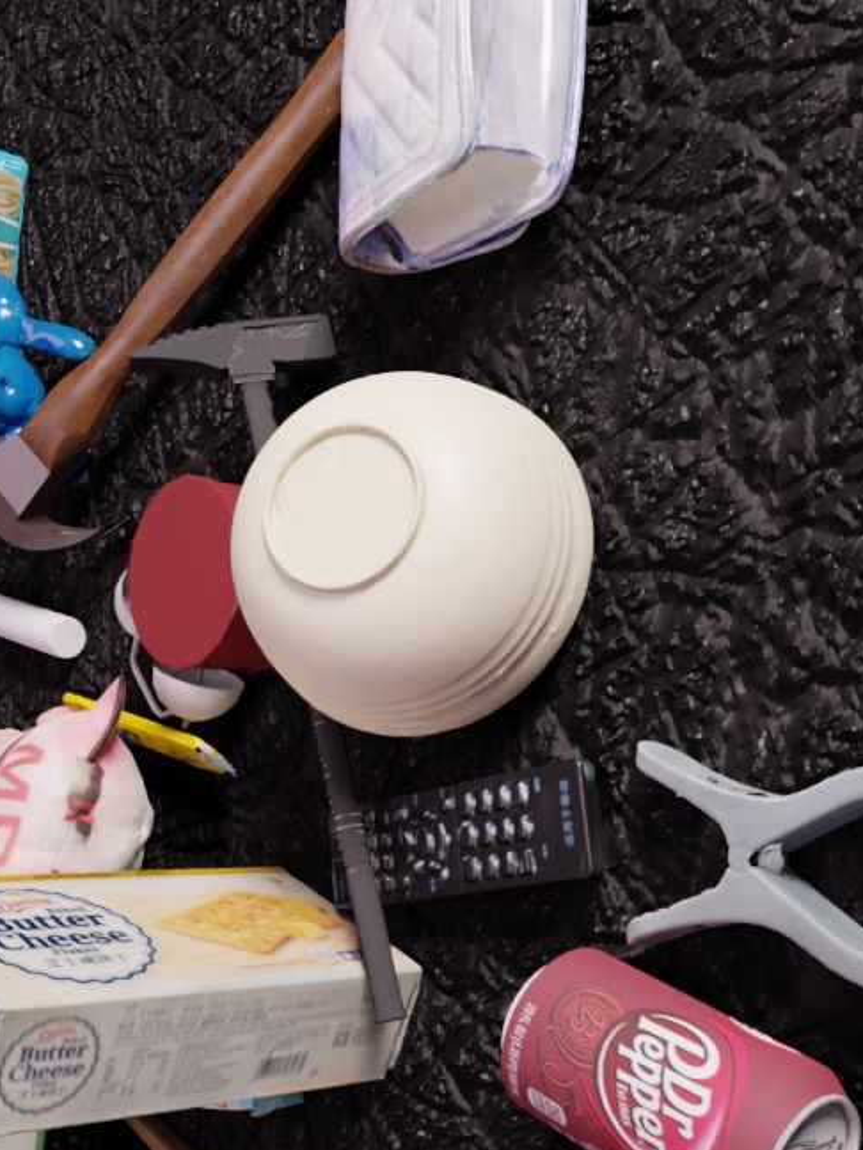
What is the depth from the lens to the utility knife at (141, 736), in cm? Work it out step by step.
Opposite edges: (62, 700), (234, 767)
Real size across the view ≈ 9.4 cm
Size in the image = √((234 − 62)² + (767 − 700)²) = 185 px
Focal length ≈ 1630 px
Depth = focal length × real size ÷ size in the image = 1630 × 9.4 ÷ 185 = 82.8 cm
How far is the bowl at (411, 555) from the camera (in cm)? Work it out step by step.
Opposite edges: (228, 553), (594, 553)
Real size across the view ≈ 14.4 cm
Size in the image = 594 − 228 = 366 px
Depth = focal length × real size ÷ size in the image = 1630 × 14.4 ÷ 366 = 64.1 cm
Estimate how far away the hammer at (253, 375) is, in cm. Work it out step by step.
Opposite edges: (150, 342), (401, 1018)
Real size across the view ≈ 31.2 cm
Size in the image = √((401 − 150)² + (1018 − 342)²) = 721 px
Depth = focal length × real size ÷ size in the image = 1630 × 31.2 ÷ 721 = 70.5 cm
